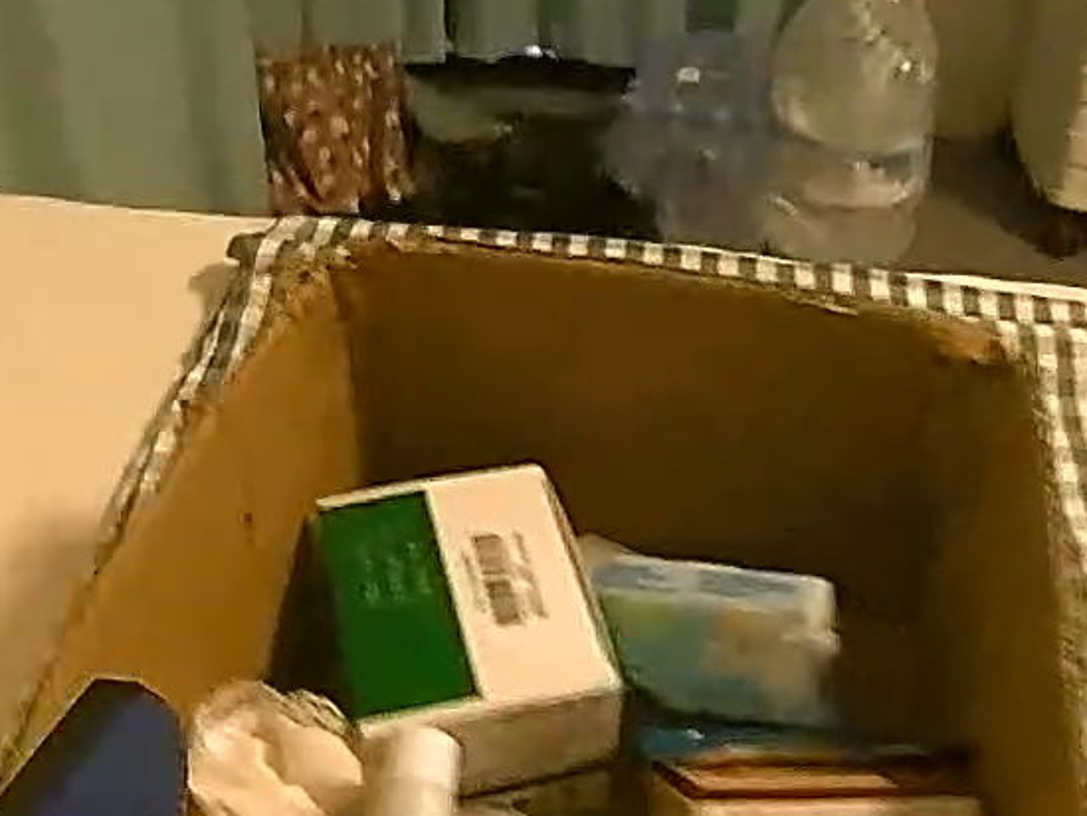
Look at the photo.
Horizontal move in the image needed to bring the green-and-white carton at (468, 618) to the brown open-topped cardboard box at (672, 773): right.
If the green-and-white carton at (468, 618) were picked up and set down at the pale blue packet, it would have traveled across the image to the right.
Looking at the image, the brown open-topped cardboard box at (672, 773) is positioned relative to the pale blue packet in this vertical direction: down.
